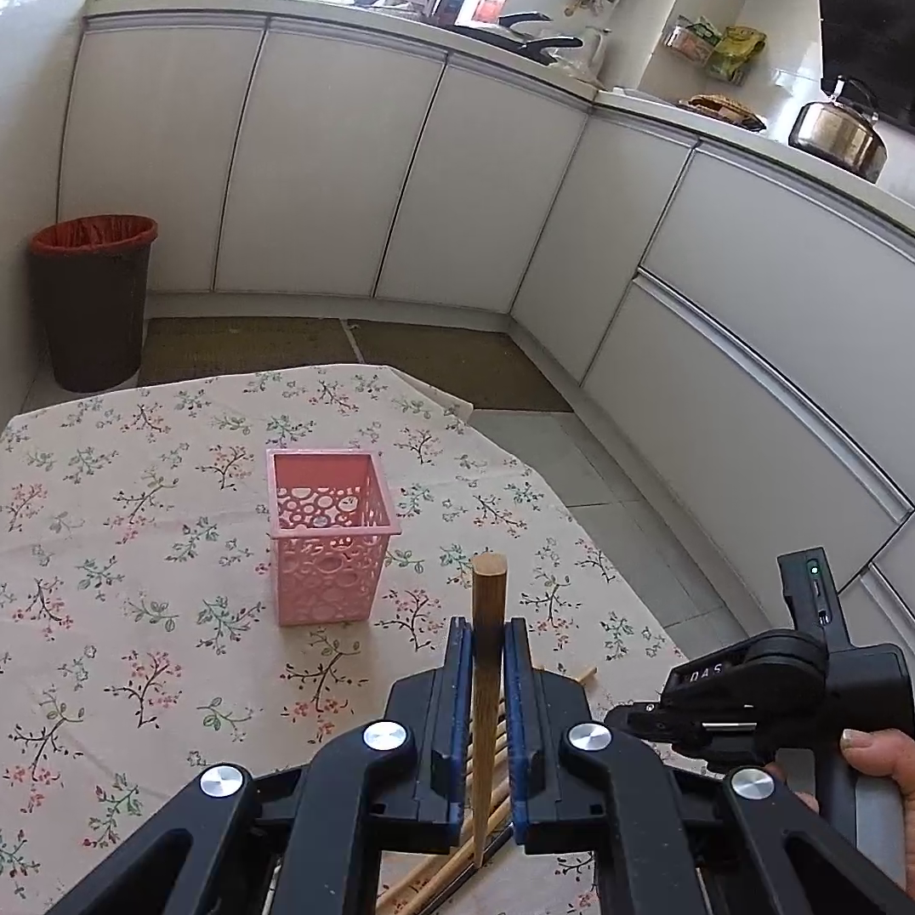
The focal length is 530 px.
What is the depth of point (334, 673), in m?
0.328
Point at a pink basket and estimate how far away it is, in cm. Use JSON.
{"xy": [323, 531], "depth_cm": 28.3}
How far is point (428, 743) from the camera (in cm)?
8.1
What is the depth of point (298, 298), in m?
1.145
